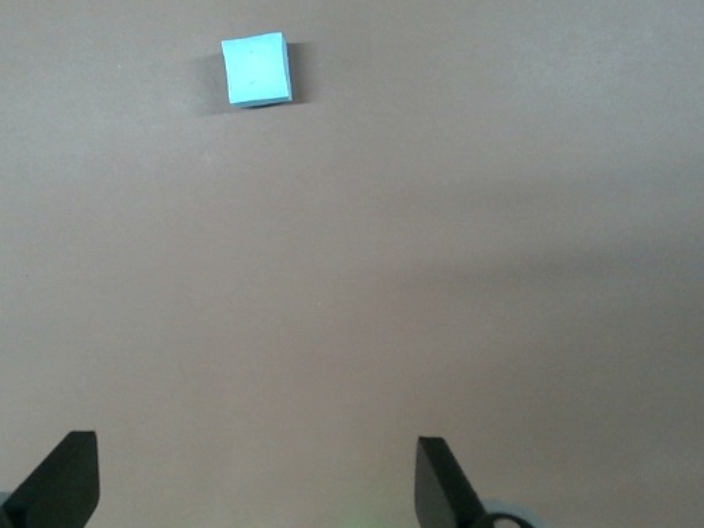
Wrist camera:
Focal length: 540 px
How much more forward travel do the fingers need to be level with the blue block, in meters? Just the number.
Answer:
0.38
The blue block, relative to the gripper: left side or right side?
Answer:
left
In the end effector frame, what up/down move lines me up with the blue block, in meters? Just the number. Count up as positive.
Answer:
0.22
